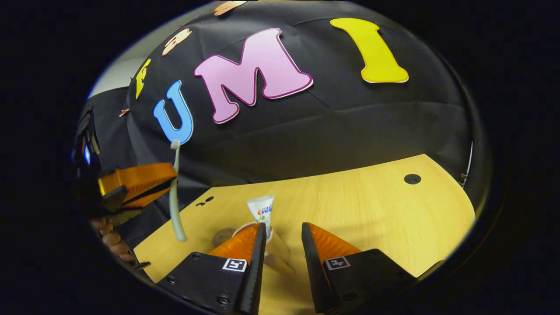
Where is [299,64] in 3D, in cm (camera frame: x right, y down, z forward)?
(5.3, -29.9, 29.7)

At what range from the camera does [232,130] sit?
0.464 m

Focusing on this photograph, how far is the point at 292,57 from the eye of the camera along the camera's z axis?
0.940 feet

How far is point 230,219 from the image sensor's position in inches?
15.45

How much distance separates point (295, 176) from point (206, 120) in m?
0.417

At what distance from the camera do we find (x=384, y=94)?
26.6cm

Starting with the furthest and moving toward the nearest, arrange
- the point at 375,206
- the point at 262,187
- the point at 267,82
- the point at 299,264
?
the point at 262,187 → the point at 267,82 → the point at 375,206 → the point at 299,264

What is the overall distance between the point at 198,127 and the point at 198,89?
17.6 centimetres

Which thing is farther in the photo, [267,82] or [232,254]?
[267,82]

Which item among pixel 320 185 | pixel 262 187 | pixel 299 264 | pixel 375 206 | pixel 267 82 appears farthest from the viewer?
pixel 262 187

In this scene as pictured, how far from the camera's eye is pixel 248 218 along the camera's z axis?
1.215ft

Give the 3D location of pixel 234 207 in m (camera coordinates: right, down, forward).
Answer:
(-0.166, 0.188, 0.462)

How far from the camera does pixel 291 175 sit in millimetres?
521

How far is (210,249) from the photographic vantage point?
0.879 ft

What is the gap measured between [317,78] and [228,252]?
0.427 metres

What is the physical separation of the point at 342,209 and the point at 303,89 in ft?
1.173

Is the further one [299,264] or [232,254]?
[299,264]

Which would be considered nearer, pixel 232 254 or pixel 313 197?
pixel 232 254

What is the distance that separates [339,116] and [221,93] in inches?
15.00

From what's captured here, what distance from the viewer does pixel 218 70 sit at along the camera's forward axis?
13.48 inches

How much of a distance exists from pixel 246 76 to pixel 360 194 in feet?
1.592

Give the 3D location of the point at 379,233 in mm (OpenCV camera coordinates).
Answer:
(172, 143, 168)

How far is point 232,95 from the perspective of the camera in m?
0.386
